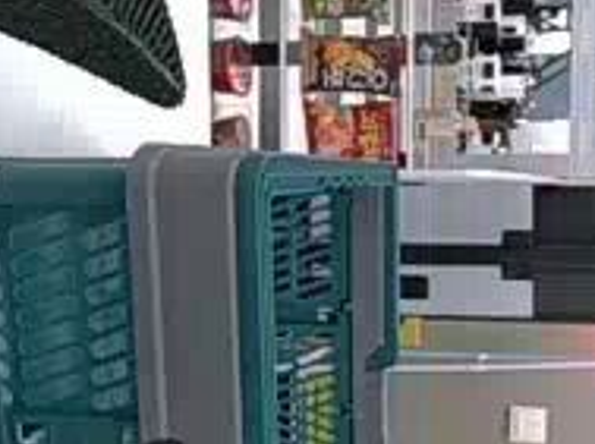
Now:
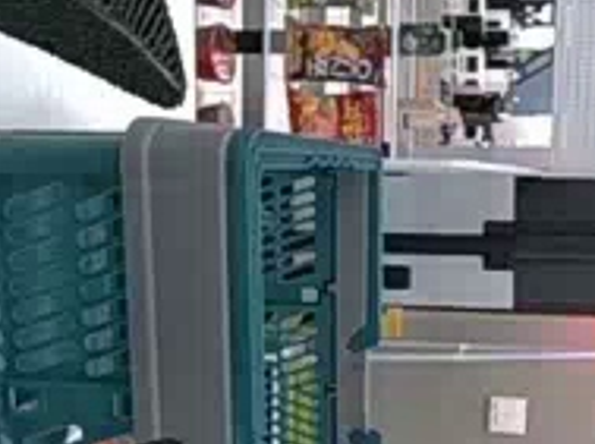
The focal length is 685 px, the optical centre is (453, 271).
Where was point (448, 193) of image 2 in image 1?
[465, 203]
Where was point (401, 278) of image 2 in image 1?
[419, 288]
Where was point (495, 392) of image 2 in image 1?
[516, 402]
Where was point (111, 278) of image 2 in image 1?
[121, 307]
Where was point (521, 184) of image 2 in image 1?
[539, 193]
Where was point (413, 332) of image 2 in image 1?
[432, 342]
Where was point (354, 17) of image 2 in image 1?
[369, 27]
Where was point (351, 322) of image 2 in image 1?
[367, 343]
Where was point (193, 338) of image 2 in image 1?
[203, 371]
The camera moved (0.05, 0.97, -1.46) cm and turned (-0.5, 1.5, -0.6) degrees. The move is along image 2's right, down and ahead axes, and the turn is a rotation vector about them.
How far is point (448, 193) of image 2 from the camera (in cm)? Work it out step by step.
In image 1: (465, 203)
Lens distortion: small
Corrected for the turn = (465, 203) rotated by (0.5, -1.5, 0.6) degrees = (448, 197)
Parallax in y = 197 − 193 = 4 px, too small to triangulate
Estimated depth ≈ 229.9 cm
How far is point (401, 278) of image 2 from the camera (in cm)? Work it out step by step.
In image 1: (419, 288)
Lens distortion: small
Corrected for the turn = (419, 288) rotated by (0.5, -1.5, 0.6) degrees = (401, 282)
Parallax in y = 282 − 278 = 4 px, too small to triangulate
Estimated depth ≈ 186.5 cm
